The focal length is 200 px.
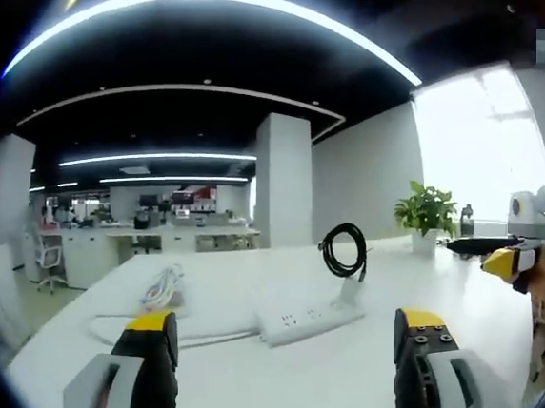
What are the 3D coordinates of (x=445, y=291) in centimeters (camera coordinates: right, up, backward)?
(43.9, -21.3, -33.2)

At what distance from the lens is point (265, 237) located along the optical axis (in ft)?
10.193

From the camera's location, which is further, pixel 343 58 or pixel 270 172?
pixel 270 172

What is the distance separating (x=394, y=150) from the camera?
233.5 centimetres

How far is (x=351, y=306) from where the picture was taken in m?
0.310

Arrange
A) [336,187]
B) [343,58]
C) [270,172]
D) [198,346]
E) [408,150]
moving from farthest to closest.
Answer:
1. [336,187]
2. [270,172]
3. [408,150]
4. [343,58]
5. [198,346]

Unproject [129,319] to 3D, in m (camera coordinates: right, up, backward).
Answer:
(-0.280, -0.211, -0.265)

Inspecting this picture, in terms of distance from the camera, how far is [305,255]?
91.7cm

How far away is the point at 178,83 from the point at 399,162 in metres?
3.235

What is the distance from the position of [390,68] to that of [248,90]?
1954 millimetres

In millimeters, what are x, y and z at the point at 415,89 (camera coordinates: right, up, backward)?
(1882, 1596, -1865)

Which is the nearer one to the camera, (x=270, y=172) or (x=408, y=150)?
(x=408, y=150)

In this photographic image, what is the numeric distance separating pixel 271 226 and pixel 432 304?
272.4cm

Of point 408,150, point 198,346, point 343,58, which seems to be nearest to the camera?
point 198,346

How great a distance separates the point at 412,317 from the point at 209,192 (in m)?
4.946

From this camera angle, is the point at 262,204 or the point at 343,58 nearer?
the point at 343,58

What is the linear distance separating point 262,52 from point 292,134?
1.491 m

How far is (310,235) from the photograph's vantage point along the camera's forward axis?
323.9 cm

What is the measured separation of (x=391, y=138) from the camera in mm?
2376

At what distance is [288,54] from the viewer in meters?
1.942

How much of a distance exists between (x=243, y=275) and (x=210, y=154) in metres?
4.399

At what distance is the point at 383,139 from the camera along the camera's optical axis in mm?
2507

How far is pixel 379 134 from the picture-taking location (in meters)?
2.564
